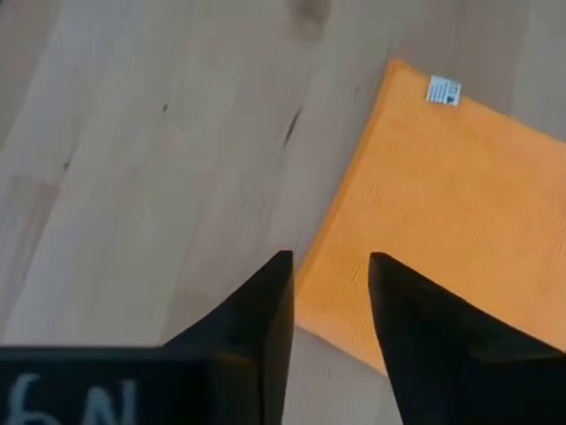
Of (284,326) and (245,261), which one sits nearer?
(284,326)

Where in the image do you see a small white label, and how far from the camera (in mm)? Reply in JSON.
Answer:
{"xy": [445, 90], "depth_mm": 254}

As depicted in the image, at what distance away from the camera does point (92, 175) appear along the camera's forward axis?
0.25 meters

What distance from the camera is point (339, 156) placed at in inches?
9.81

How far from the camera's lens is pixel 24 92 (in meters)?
0.26

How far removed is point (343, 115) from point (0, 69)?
9.16 inches

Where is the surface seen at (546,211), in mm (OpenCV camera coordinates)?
(169, 0, 240)

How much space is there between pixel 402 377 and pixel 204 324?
0.04m

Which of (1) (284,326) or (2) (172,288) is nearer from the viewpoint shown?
(1) (284,326)

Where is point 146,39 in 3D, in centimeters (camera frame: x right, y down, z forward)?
(-9.3, -11.8, 26.4)

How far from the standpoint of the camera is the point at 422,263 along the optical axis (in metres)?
0.24

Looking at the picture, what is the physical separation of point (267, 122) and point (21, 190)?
16.3cm

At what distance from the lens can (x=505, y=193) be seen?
243mm

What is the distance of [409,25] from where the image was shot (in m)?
0.27

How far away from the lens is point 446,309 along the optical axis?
0.231 feet

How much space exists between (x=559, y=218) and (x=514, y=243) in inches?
1.33

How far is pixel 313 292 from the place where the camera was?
23.4 cm

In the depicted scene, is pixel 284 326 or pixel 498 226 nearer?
pixel 284 326
